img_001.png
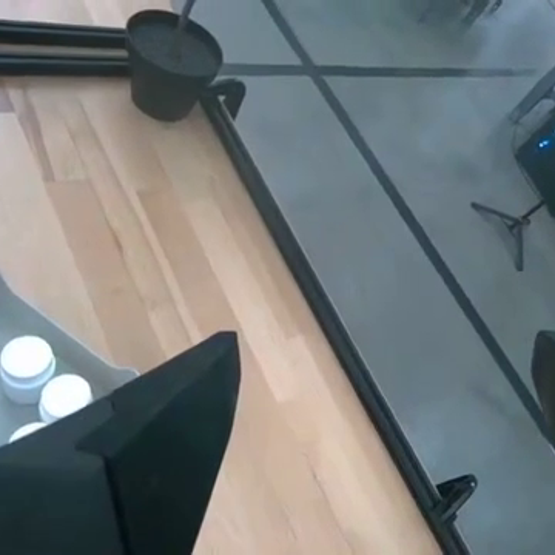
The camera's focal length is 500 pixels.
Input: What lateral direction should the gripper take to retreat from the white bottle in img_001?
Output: Right
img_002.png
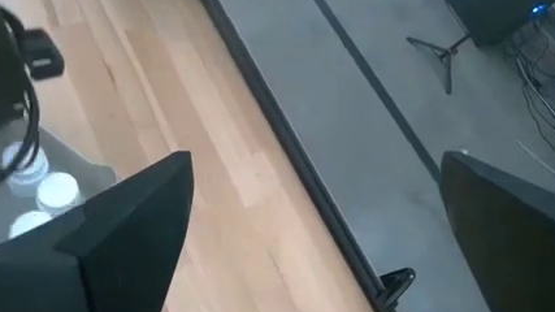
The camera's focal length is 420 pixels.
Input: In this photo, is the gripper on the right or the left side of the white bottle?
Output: Right
